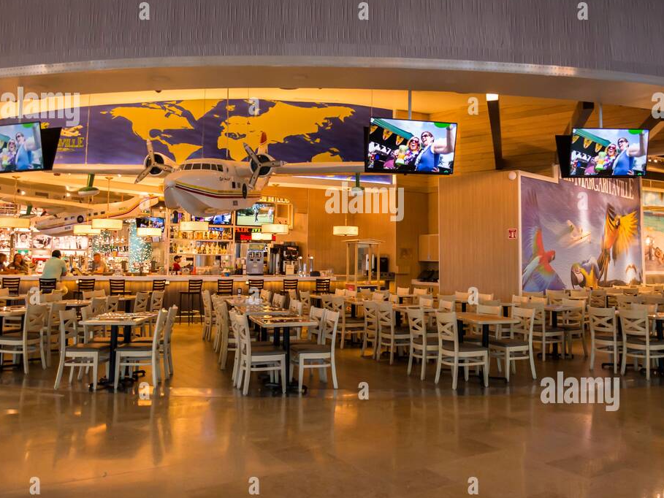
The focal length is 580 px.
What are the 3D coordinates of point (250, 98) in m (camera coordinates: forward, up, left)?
(12.51, 3.25, 1.73)

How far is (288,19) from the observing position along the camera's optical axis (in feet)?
18.8

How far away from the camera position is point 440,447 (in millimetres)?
4145

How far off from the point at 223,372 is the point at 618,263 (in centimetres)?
1212

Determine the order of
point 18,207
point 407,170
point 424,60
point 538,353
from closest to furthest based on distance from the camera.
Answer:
1. point 424,60
2. point 407,170
3. point 538,353
4. point 18,207

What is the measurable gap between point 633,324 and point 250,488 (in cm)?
510

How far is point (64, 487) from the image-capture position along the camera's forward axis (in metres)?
3.50

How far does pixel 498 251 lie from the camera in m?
11.0

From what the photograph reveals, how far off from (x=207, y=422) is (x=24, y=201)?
64.7 feet

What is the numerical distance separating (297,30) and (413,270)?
454 inches

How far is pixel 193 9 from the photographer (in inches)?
229

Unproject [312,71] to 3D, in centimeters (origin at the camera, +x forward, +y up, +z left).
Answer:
(591, 182, 20)

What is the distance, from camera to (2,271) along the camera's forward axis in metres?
13.9

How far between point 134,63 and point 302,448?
13.4 feet

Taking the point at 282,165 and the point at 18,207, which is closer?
the point at 282,165

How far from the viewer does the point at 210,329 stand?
1035 cm

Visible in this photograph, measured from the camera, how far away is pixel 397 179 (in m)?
16.1

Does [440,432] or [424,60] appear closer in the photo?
[440,432]

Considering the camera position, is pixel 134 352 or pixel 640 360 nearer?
pixel 134 352

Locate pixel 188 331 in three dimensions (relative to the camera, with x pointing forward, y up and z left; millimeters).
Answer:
(11691, -1621, 2833)

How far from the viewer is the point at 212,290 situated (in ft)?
44.9

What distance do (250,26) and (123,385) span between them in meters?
3.96

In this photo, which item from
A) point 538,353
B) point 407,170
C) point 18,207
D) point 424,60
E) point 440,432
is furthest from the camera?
point 18,207
